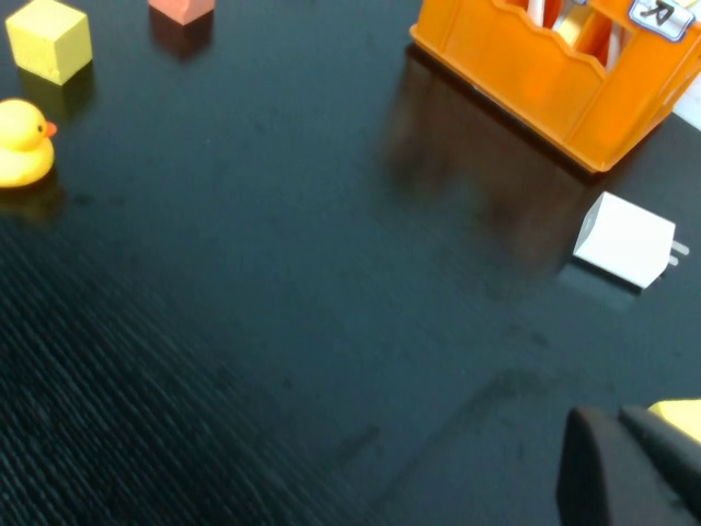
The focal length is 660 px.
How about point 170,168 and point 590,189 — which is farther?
point 590,189

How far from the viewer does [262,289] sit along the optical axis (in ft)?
1.255

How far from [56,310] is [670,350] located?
1.194 feet

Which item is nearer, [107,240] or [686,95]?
[107,240]

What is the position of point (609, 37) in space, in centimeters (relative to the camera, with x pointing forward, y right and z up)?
(45.5, 17.7, 16.3)

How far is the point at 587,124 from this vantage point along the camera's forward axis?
0.487 meters

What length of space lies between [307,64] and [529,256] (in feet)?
0.729

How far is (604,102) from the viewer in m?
0.469

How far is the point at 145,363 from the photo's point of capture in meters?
0.342

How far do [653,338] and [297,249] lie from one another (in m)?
0.233

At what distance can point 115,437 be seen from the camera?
0.317 meters

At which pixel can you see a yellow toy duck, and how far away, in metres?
(24,144), 0.374 metres

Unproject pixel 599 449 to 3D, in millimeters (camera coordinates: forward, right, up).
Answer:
(98, 37, -25)

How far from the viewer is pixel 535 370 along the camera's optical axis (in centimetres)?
39.1

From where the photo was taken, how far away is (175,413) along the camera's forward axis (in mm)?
330

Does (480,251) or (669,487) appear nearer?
(669,487)

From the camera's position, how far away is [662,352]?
1.379ft

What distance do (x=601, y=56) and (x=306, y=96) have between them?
0.685ft
